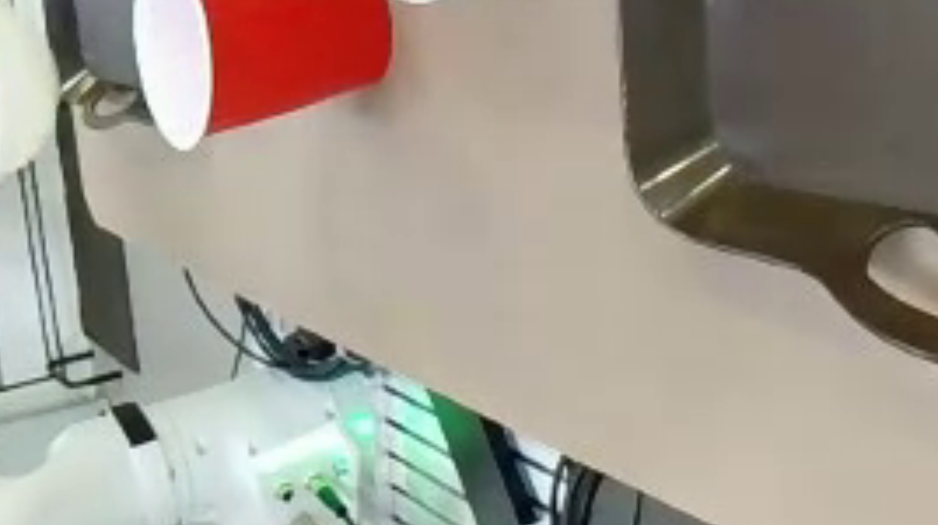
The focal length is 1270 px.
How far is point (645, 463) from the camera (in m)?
0.516
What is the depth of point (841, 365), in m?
0.409
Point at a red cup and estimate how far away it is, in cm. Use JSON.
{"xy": [246, 43], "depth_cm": 57.0}
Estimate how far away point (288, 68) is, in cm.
59.1
